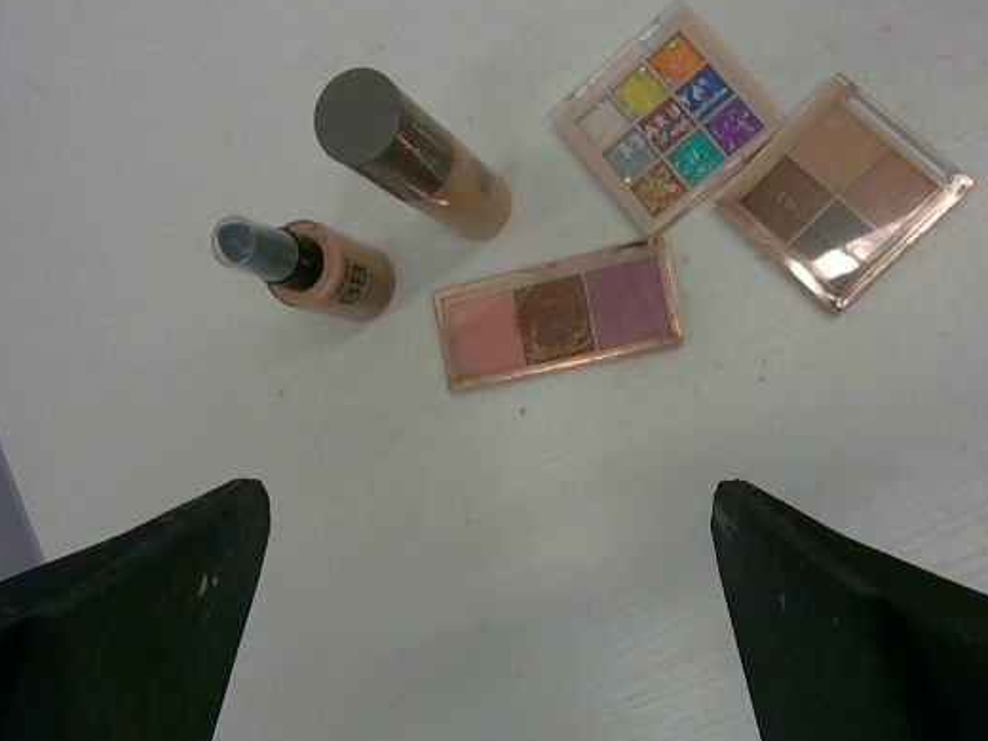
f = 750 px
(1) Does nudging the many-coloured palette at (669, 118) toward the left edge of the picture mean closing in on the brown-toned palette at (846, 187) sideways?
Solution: no
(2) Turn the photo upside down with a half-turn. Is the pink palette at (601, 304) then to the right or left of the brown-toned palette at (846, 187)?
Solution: right
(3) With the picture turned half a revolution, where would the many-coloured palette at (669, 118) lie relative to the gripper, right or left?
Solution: left
